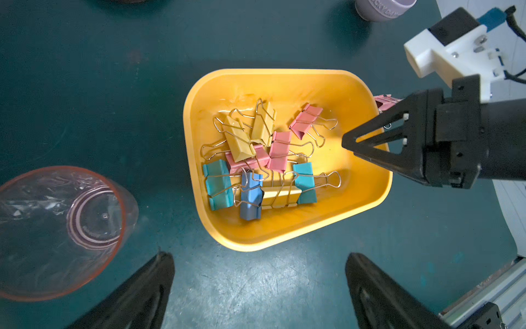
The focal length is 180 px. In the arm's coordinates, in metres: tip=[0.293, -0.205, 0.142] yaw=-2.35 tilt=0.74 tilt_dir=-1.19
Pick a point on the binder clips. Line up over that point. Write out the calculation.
Binder clips: at (256, 162)
Spot straight below the gripper: (232, 238)
Error right in the picture ~ 0.037 m
Error up in the picture ~ 0.071 m
Picture right, in the arm's axes = (cos(yaw), sin(yaw)) = (cos(-2.35), sin(-2.35)) = (-0.703, -0.711)
Picture up, in the arm's axes = (-sin(yaw), cos(yaw)) = (0.711, -0.703)
Move = error right * picture right + error up * picture up = 0.037 * (-0.703, -0.711) + 0.071 * (0.711, -0.703) = (0.024, -0.076) m
New position = tip + move = (0.293, -0.205) + (0.024, -0.076) = (0.317, -0.281) m
Length of the move = sqrt(0.024**2 + (-0.076)**2) = 0.080 m
Already lined up (within 0.02 m)? 0.080 >= 0.02, so no
